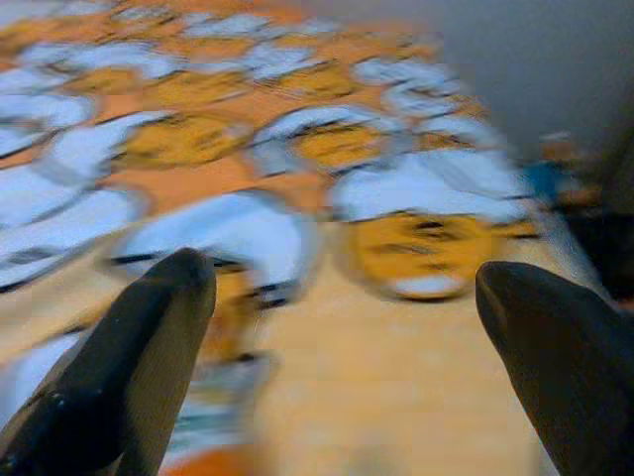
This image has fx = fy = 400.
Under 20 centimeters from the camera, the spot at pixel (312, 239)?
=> Nope
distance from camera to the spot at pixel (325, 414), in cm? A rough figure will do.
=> 18 centimeters
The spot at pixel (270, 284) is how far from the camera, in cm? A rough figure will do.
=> 24 centimeters
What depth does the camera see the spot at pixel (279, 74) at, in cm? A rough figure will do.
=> 56 centimeters
